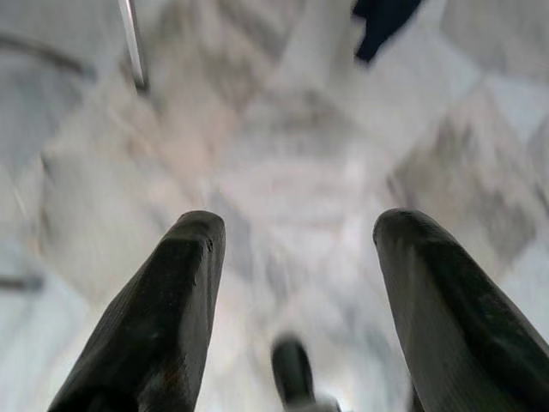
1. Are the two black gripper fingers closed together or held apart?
The two black gripper fingers are held apart.
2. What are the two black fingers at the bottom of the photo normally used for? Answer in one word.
Gripping
3. Q: distance between the marble floor at x=283, y=155 and point x=213, y=184? No need to be exact.
roughly 158 mm
4. Camera-to-marble floor at x=283, y=155 range? No need to be exact.
Looks like 737 mm.
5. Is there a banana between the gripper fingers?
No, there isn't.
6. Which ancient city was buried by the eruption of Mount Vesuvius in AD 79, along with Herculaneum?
Pompeii was buried by that eruption.
